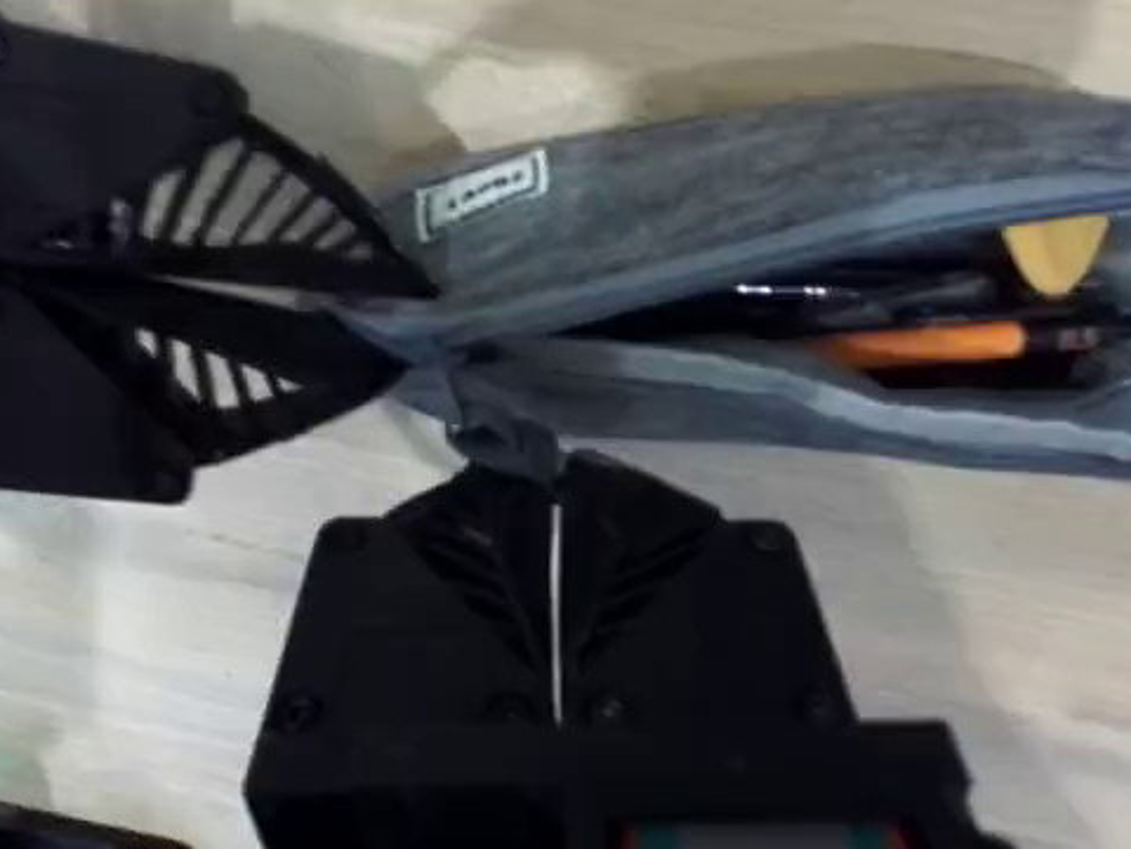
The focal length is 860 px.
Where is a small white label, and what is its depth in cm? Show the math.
Pixel: (510, 180)
Edges: (417, 217), (548, 171)
Apparent size = √((548 − 417)² + (217 − 171)²) = 139 px
Physical size ≈ 3.7 cm
Distance = focal length × physical size / apparent size = 860 × 3.7 / 139 = 22.9 cm
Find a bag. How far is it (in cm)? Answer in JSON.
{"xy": [573, 232], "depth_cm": 20.1}
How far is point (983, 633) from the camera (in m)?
0.303
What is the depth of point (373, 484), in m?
0.303
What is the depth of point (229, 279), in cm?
18.0
